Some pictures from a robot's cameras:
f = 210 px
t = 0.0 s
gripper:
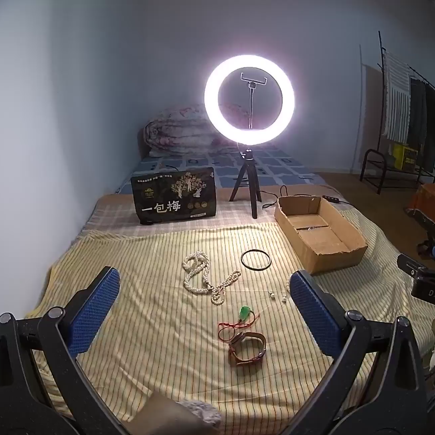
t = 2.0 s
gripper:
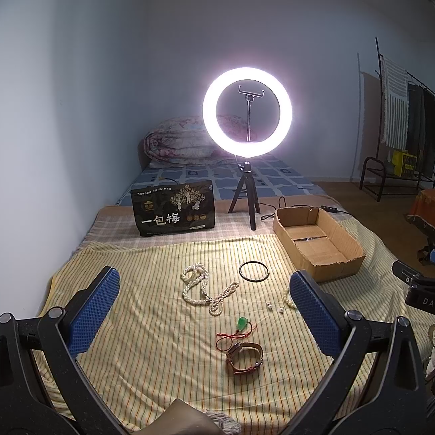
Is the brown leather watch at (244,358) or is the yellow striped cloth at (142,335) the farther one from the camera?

The yellow striped cloth.

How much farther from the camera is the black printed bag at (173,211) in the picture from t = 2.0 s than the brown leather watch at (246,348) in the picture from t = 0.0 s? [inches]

12.6 inches.

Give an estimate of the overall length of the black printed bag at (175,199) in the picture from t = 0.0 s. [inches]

9.3 inches.

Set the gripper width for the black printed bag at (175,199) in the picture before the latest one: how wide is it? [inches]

5.7 inches.

